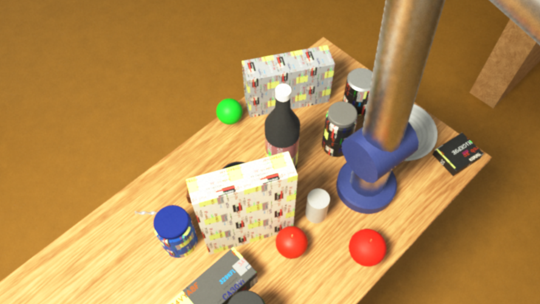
Prompt: How far does the camera sit from the ball @ x=229, y=111?
A. 35.3 cm
B. 65.2 cm
C. 120.4 cm
Response: C

Prompt: Now determine: the box @ x=457, y=154 or the jar @ x=175, y=231, which is farther from the camera?
A. the box
B. the jar
Response: A

Prompt: Work out how far the cylinder @ x=317, y=205 is from the camera's viewpoint.
A. 104.9 cm
B. 223.0 cm
Response: A

Prompt: Need depth of the spot at pixel x=247, y=92 from the camera.
A. 75.1 cm
B. 118.8 cm
C. 47.5 cm
D. 187.9 cm
Response: B

Prompt: Camera-wise, the spot at pixel x=64, y=51 or the spot at pixel x=508, y=42, which is closer?
A. the spot at pixel x=64, y=51
B. the spot at pixel x=508, y=42
Response: B

